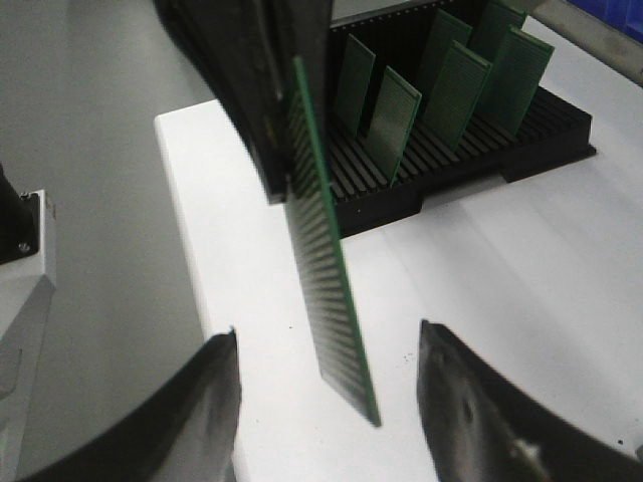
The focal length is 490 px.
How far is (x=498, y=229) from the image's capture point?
408 mm

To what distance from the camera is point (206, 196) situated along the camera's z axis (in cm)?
46.6

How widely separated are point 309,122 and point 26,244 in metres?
0.41

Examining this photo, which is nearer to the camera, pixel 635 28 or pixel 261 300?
pixel 261 300

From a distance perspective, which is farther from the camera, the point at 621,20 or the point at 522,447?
the point at 621,20

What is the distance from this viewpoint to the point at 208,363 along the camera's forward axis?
96mm

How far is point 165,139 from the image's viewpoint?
21.17 inches

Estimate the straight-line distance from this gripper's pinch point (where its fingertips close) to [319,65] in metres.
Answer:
0.07

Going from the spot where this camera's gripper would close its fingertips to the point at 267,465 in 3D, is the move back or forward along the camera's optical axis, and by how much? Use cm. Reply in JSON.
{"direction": "forward", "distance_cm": 18.2}

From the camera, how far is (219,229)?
1.431 ft

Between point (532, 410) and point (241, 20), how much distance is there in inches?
4.12

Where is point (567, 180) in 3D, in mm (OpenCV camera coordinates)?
(218, -43, 437)

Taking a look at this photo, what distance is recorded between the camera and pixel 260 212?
1.460 ft

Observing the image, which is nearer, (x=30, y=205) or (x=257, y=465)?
(x=257, y=465)

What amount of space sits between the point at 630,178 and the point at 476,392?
1.418 feet

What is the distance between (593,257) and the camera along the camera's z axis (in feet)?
1.25

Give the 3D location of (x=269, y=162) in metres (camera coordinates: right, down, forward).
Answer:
(-0.013, -0.018, 0.134)

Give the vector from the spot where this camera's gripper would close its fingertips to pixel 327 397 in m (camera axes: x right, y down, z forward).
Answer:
(0.003, 0.078, 0.208)

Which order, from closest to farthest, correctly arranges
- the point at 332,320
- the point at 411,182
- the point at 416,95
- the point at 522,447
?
the point at 522,447
the point at 332,320
the point at 416,95
the point at 411,182

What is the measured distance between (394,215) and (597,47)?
1.106 ft

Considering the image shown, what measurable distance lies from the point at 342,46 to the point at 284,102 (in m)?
0.37

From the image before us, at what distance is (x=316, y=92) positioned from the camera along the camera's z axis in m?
0.13

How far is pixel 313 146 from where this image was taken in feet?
0.38

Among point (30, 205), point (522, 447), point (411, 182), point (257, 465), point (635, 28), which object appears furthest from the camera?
point (635, 28)

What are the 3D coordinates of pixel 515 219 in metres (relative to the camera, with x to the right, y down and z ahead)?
(0.164, -0.008, 0.413)

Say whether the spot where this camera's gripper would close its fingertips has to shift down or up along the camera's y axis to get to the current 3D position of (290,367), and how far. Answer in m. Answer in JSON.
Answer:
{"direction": "down", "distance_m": 0.063}

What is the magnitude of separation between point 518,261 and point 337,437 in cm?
19.3
